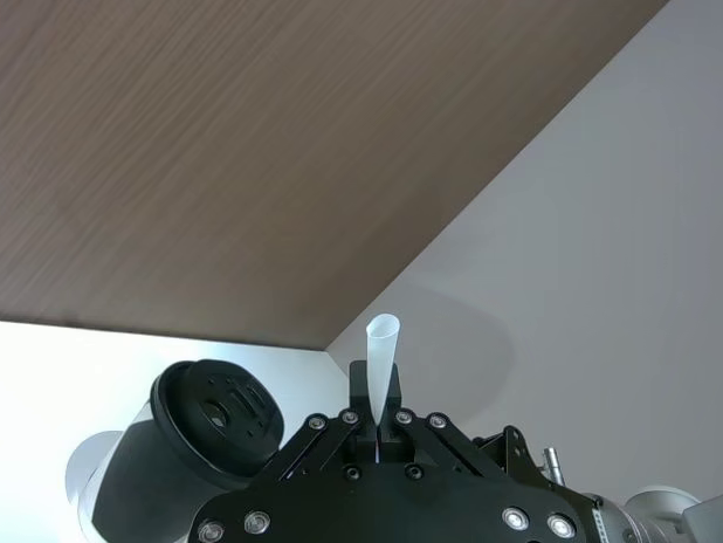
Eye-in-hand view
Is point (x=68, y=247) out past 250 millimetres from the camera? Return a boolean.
True
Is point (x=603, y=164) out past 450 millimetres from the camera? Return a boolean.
True
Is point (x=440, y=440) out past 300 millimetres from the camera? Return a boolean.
False
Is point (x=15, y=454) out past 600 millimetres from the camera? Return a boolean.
False
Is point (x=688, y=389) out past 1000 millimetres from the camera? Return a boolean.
False
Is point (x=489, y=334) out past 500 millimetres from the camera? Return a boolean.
True
